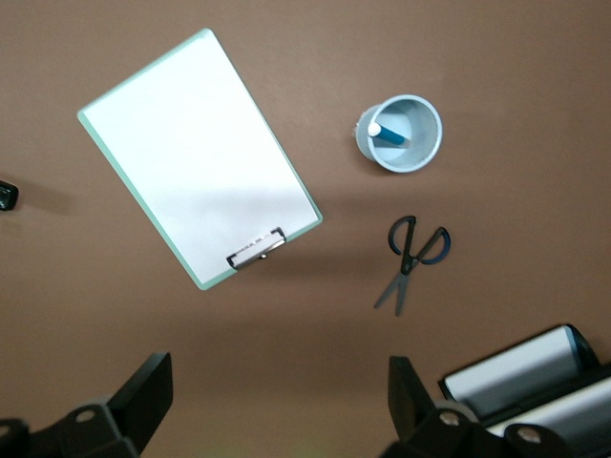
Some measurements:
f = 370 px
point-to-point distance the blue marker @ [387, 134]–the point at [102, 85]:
39.1 cm
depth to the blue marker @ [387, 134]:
45.2 cm
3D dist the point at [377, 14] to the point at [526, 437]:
53.0 cm
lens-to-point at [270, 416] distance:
63.3 cm
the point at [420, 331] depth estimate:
60.5 cm
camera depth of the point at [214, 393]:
61.9 cm
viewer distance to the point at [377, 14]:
49.5 cm
